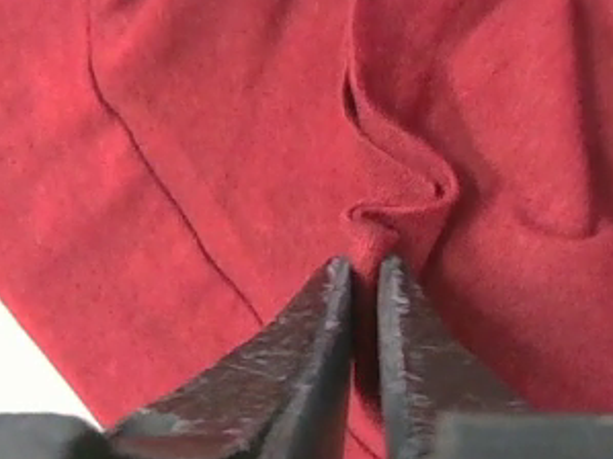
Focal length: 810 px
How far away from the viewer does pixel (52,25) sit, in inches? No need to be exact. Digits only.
8
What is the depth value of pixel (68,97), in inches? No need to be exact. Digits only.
8
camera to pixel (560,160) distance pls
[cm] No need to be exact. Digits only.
15
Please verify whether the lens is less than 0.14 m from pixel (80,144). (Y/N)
N
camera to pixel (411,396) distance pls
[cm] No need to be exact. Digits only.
9
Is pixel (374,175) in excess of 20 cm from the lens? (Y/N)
N
